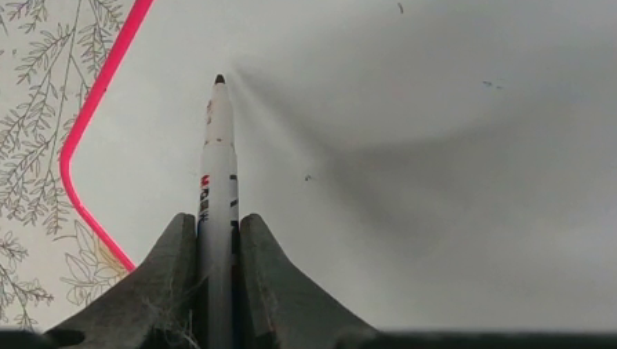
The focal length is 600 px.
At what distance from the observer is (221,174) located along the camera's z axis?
0.485 feet

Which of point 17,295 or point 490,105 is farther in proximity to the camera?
point 17,295

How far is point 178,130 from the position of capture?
21.5cm

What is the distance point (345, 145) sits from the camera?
0.185 meters

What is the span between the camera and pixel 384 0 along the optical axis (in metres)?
0.158

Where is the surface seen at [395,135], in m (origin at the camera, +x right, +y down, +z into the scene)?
(0.024, -0.011, 0.176)

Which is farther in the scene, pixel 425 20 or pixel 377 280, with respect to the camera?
pixel 377 280

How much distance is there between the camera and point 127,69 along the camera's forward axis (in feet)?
0.701

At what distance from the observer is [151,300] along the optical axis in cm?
8.9

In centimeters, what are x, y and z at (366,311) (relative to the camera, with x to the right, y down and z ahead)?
(1.9, 4.7, 21.0)

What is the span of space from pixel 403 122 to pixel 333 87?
0.023m

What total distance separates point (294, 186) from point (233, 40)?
52mm

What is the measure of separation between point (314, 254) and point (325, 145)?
0.141 feet

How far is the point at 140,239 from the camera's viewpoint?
0.255 meters

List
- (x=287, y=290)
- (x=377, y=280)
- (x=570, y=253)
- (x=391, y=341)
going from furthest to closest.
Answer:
(x=377, y=280) → (x=570, y=253) → (x=287, y=290) → (x=391, y=341)

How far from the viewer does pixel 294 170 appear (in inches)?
7.81

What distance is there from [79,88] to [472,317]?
21.9 centimetres

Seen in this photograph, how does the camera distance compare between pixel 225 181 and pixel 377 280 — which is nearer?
pixel 225 181

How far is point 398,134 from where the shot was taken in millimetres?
175

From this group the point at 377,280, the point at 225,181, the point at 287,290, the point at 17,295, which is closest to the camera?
the point at 287,290

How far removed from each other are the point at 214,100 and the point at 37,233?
0.169 meters

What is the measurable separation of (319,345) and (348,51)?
0.111 m

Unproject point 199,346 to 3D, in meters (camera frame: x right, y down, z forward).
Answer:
(-0.019, 0.030, 0.102)
